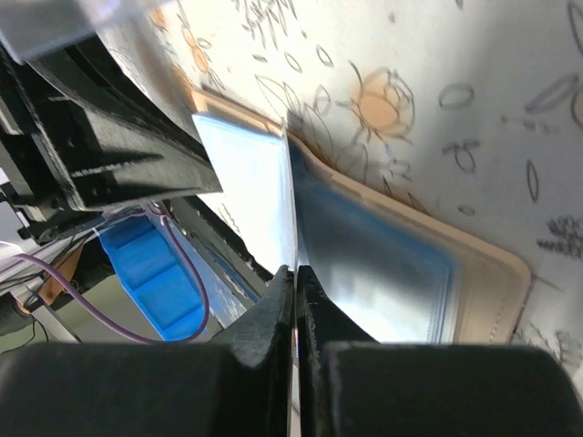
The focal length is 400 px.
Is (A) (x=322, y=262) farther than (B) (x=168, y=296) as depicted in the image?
No

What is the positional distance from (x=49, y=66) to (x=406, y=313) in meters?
0.19

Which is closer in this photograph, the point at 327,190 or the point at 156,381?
the point at 156,381

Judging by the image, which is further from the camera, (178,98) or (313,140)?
(178,98)

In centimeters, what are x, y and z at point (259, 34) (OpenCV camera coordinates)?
(-1.0, -5.7, 12.3)

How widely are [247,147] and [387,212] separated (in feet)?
0.24

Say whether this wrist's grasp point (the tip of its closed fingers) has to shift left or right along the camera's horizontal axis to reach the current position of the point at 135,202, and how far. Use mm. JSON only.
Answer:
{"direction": "left", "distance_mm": 89}

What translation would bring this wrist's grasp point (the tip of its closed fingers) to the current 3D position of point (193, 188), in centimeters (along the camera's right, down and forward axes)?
(-5.6, -3.7, 6.8)

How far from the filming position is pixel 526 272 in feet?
0.28

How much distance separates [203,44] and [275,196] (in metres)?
0.07

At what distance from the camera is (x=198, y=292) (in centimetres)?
86.7

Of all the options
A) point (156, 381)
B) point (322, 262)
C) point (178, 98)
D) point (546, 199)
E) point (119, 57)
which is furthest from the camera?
point (119, 57)

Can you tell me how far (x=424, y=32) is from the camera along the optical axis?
2.97 inches

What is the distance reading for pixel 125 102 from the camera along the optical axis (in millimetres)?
206

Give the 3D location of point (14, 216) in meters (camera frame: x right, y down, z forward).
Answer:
(-0.306, -0.002, 0.437)

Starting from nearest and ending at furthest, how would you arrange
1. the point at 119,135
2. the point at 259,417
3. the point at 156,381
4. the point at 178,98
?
the point at 156,381 < the point at 259,417 < the point at 119,135 < the point at 178,98

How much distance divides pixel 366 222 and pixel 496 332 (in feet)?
0.16

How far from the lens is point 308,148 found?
0.447ft

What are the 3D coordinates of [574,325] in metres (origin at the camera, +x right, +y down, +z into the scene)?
(0.062, 0.023, 0.084)

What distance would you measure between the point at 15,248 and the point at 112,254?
41.4 cm

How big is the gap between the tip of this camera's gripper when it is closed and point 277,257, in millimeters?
56

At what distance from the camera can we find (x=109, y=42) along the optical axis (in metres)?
0.29

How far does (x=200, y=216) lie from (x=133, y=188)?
0.14 metres

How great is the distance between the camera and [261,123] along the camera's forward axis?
0.15m

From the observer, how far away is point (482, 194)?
3.36 inches

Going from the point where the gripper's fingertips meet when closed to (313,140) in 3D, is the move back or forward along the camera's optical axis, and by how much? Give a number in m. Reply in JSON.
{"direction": "back", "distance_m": 0.018}

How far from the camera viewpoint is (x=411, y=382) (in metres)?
0.03
